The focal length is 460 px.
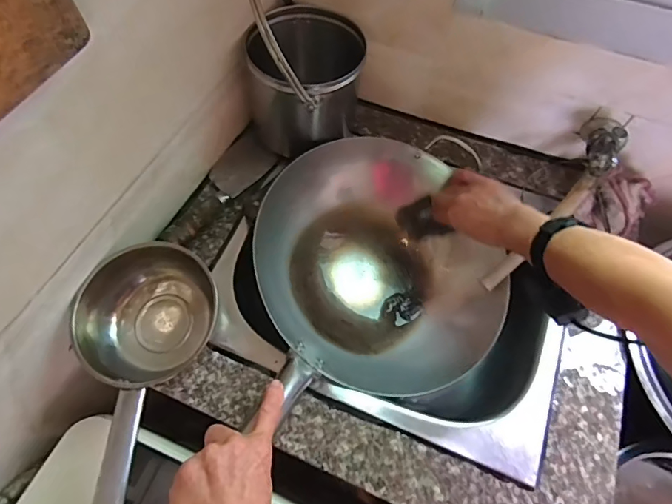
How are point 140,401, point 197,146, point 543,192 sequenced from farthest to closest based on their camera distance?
point 543,192
point 197,146
point 140,401

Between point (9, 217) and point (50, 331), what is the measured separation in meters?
0.169

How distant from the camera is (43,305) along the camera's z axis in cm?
45.9

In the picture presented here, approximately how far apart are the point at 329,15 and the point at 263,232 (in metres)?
0.286

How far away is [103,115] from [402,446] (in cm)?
45.5

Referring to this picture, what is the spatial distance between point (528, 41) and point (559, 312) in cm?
31.5

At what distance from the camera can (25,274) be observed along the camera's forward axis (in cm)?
41.7

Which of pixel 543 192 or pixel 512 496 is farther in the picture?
pixel 543 192

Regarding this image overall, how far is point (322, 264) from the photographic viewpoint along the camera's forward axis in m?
0.656

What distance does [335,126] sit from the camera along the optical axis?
649 millimetres

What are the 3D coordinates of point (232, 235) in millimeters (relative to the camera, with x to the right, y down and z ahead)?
(-141, -23, 610)

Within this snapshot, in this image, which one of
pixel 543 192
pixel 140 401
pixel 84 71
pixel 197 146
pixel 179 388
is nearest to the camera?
pixel 84 71

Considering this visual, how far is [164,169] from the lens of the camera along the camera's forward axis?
54.4cm

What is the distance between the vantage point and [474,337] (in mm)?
642

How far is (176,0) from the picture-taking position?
43.9 centimetres

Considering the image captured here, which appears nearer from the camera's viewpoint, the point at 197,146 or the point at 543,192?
the point at 197,146

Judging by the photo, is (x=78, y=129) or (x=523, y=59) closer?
(x=78, y=129)

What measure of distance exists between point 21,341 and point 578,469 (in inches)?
23.17

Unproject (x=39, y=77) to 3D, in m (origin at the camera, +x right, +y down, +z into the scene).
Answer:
(-0.214, -0.126, 0.312)

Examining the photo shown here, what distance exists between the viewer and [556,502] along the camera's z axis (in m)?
0.498

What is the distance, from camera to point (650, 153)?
0.619 meters

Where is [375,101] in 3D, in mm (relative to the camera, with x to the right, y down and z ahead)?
(59, -234, 700)

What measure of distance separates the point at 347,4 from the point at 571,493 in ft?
1.975
